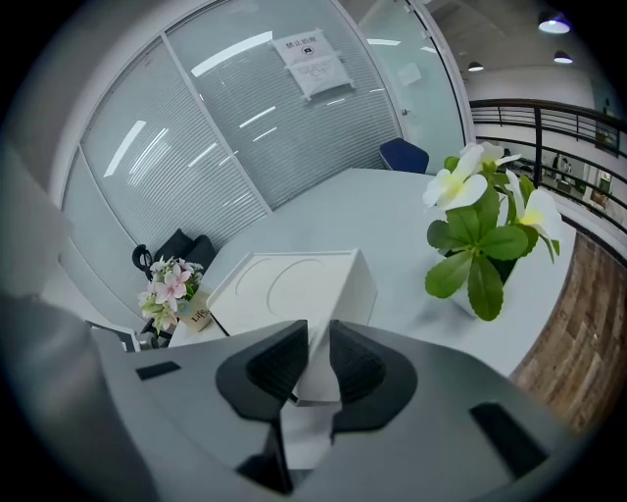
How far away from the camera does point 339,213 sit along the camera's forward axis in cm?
43.4

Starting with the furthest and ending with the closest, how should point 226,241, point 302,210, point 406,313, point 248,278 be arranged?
point 226,241
point 302,210
point 248,278
point 406,313

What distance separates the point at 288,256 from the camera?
0.23 meters

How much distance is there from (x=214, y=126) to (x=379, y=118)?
1.04m

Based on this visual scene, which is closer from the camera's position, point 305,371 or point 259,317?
point 305,371

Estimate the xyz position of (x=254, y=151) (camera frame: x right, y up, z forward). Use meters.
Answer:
(-0.364, 0.573, 0.735)

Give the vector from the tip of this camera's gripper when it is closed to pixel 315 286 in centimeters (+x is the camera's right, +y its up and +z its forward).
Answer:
(0.6, 1.4, 4.8)

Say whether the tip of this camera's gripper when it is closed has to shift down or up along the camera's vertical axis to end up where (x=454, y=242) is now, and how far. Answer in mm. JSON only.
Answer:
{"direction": "up", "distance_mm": 58}

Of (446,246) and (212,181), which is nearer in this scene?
(446,246)

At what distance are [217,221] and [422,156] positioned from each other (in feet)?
4.75

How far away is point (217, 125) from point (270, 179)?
461mm

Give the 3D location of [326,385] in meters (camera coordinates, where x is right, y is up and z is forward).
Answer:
(0.008, -0.109, 0.094)

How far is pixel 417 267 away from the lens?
0.610ft

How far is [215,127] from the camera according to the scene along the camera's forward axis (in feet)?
1.95

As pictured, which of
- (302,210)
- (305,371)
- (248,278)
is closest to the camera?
(305,371)

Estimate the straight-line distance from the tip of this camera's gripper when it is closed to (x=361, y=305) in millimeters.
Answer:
67

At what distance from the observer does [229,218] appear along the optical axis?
0.87 metres

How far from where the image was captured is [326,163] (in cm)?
86.1

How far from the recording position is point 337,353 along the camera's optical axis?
9.3cm

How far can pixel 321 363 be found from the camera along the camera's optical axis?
0.09 m

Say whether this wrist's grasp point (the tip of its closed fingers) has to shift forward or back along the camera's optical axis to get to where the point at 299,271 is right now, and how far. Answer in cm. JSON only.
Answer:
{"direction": "forward", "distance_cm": 8.2}

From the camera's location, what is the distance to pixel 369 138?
0.83 metres

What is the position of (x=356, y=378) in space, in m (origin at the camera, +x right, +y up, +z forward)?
(0.023, -0.076, 0.070)

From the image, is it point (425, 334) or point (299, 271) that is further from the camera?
point (299, 271)

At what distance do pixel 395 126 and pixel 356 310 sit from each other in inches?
49.85

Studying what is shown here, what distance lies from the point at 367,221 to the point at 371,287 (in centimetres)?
20.4

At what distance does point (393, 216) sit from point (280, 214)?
594 millimetres
